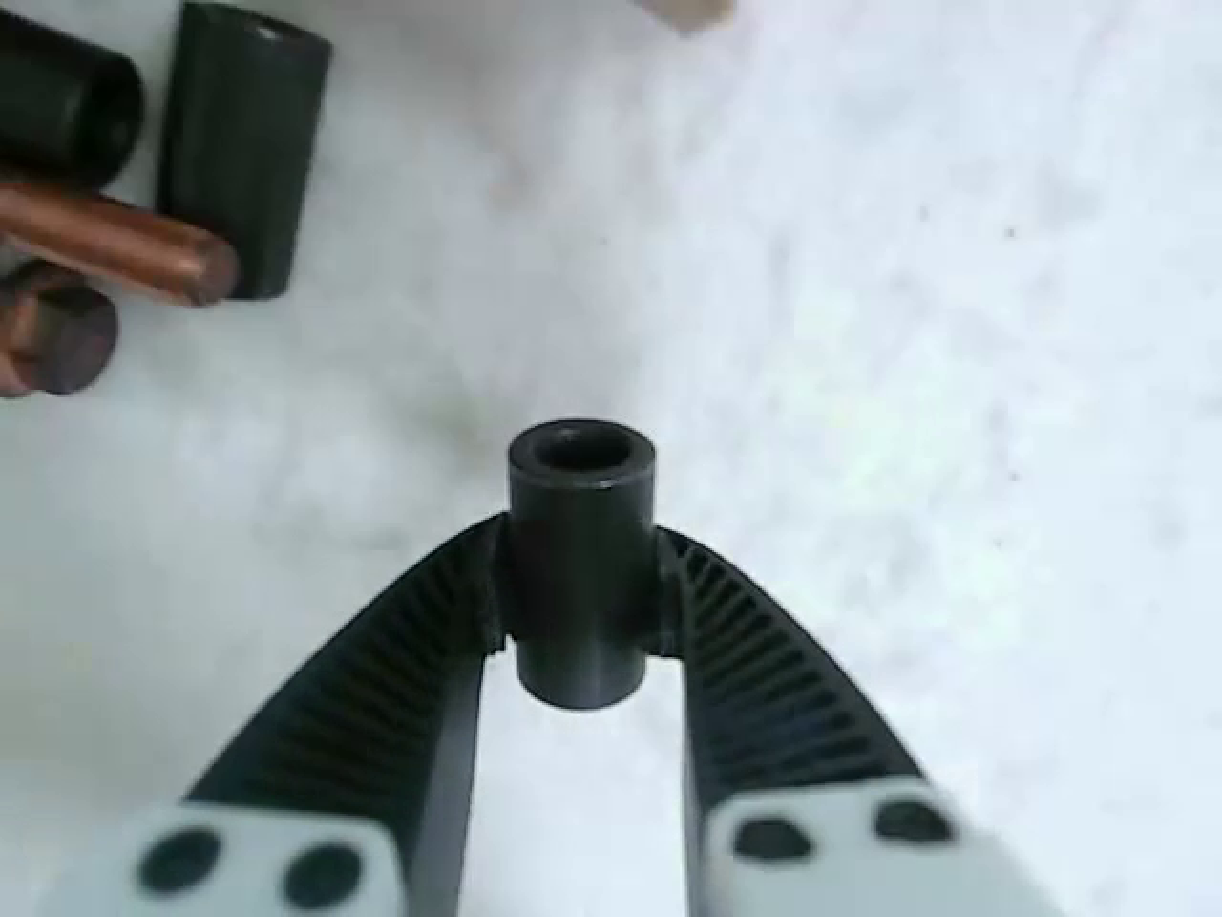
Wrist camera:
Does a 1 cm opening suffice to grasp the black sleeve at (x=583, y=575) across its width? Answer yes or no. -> no
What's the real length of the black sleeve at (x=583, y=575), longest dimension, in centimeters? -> 4.1 cm
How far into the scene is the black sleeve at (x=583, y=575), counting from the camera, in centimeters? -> 11.3 cm
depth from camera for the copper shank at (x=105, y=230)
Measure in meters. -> 0.108 m
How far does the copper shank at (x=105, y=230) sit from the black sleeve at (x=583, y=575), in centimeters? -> 7.4 cm
